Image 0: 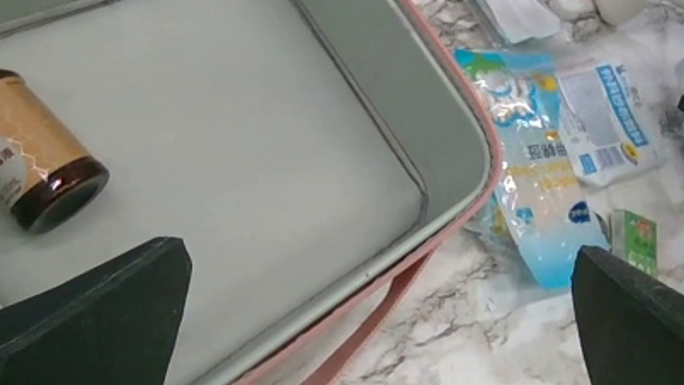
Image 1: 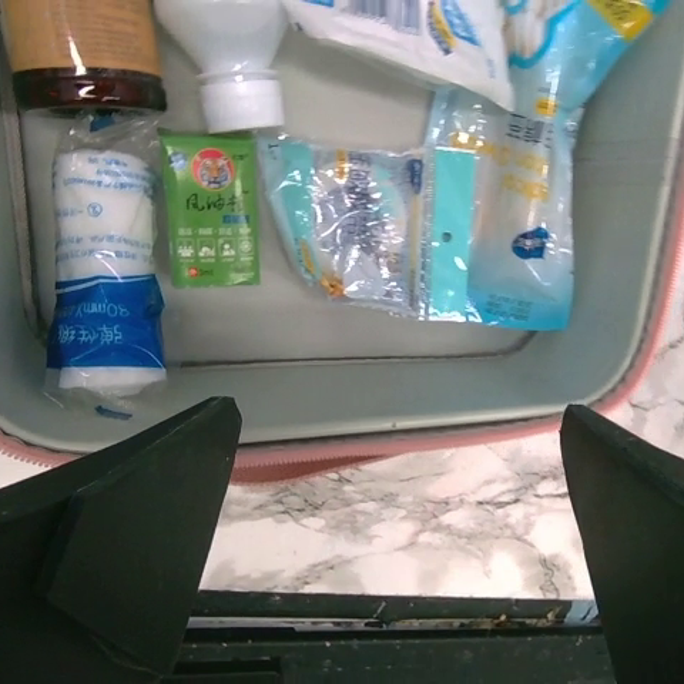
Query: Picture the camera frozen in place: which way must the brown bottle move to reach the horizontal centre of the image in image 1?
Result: Right.
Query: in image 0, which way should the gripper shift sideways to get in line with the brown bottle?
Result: Left.
